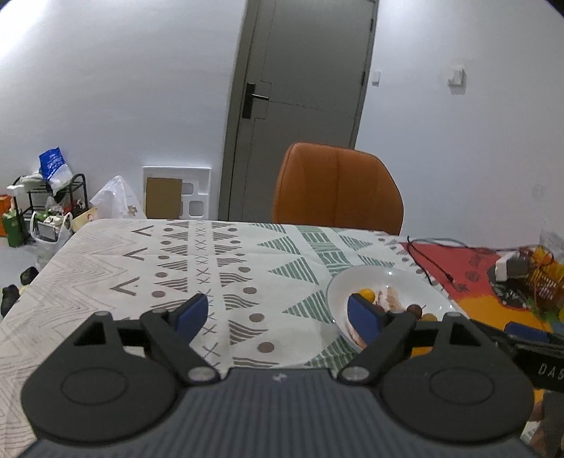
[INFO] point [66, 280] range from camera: 284 millimeters.
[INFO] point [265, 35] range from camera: 1280 millimeters.
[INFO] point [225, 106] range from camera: 1461 millimeters.
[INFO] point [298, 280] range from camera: 388 millimeters.
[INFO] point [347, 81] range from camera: 1509 millimeters.
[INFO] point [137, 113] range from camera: 1350 millimeters.
